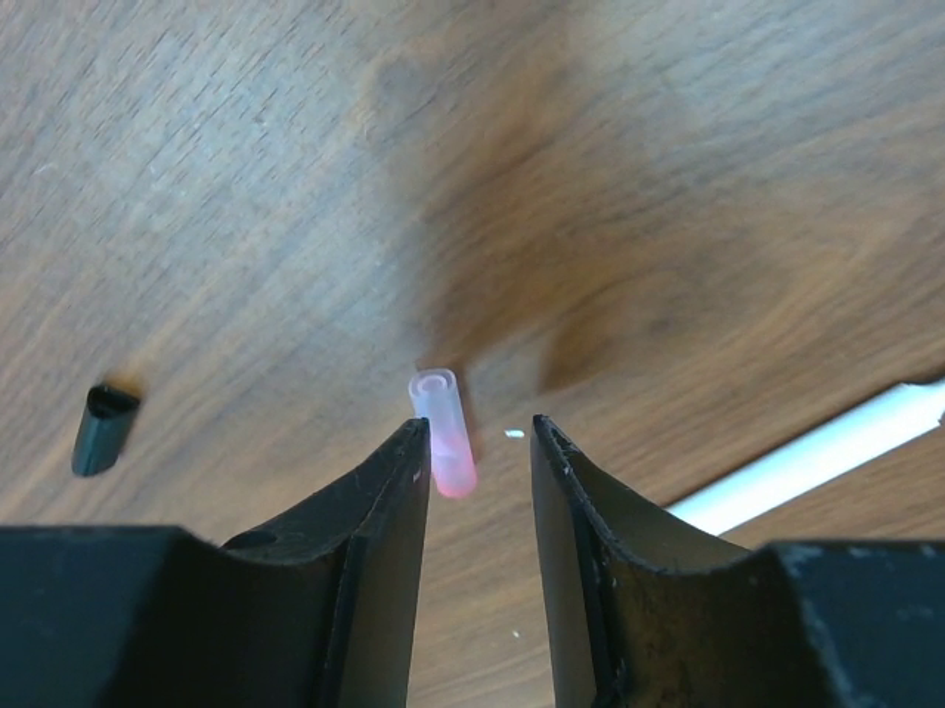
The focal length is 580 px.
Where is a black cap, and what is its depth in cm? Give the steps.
Pixel: (104, 428)
Edge pixels: (80, 422), (128, 435)
Span in pixels = sqrt((128 - 80)^2 + (435 - 422)^2) = 50 px
Real span ≈ 1.4 cm
Depth = focal length * real span / span in pixels = 580 * 1.4 / 50 = 16.2 cm
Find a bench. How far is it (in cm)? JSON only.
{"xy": [665, 177], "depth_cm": 12.4}
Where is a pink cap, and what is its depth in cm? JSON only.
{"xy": [445, 428], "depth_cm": 16.3}
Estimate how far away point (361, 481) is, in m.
0.100
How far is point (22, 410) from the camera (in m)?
0.174
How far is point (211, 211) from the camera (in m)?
0.133
